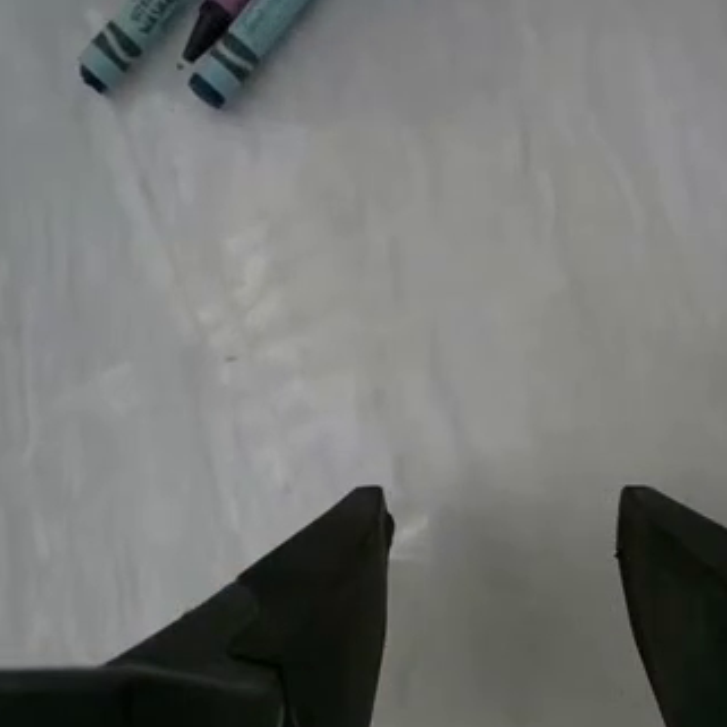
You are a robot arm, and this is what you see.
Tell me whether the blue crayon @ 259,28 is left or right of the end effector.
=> In this image, the blue crayon @ 259,28 sits on the gripper's left.
